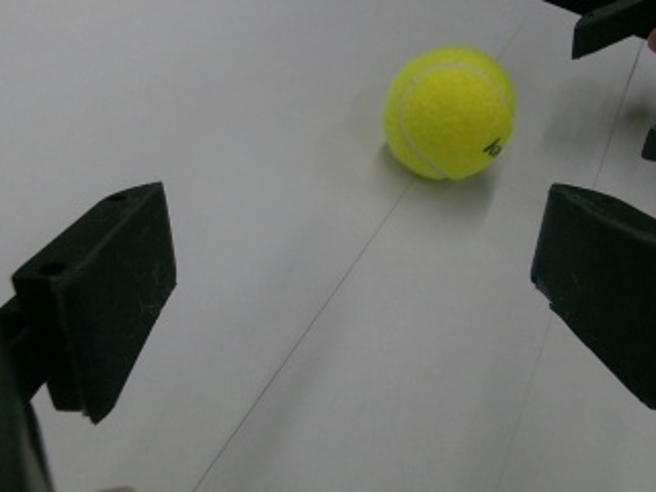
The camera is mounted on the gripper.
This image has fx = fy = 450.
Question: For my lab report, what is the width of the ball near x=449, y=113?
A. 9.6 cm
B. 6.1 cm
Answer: B.

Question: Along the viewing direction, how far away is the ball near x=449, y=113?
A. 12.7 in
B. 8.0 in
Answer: B.

